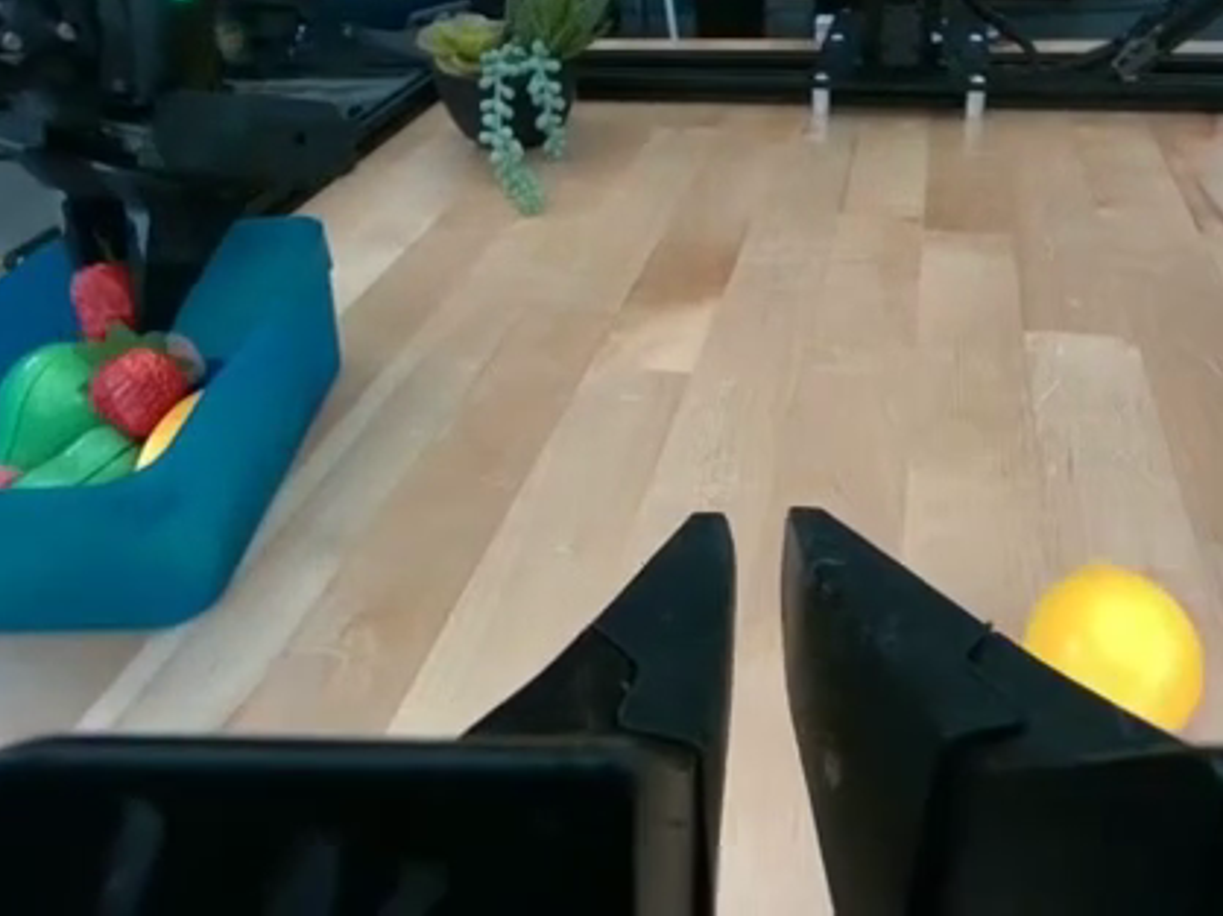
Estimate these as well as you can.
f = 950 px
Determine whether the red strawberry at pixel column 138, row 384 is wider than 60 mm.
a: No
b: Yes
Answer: a: No
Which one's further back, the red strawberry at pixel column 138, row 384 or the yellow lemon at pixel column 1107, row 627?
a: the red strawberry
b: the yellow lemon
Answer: a: the red strawberry
